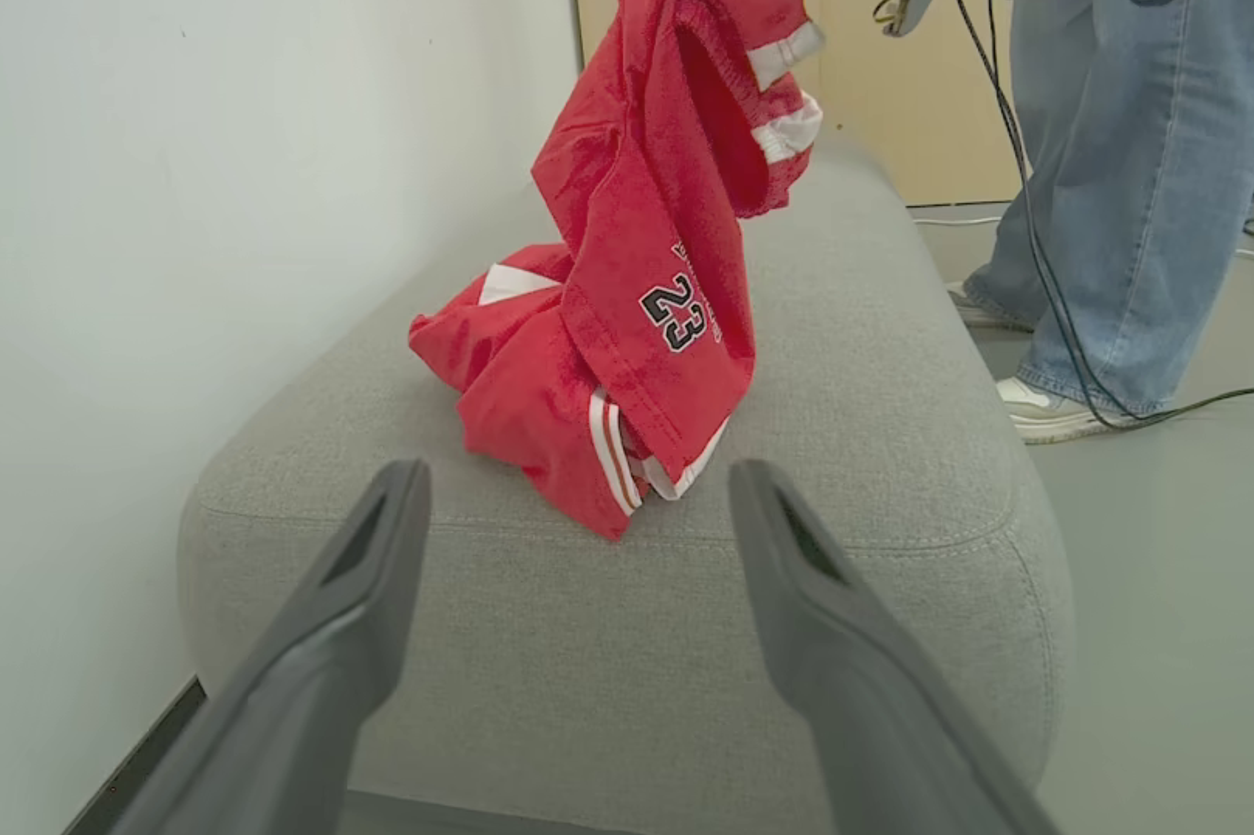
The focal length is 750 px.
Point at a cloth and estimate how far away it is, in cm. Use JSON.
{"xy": [1143, 81], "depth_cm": 80.9}
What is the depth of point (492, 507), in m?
0.448
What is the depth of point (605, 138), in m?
0.395
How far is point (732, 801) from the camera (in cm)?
45.9
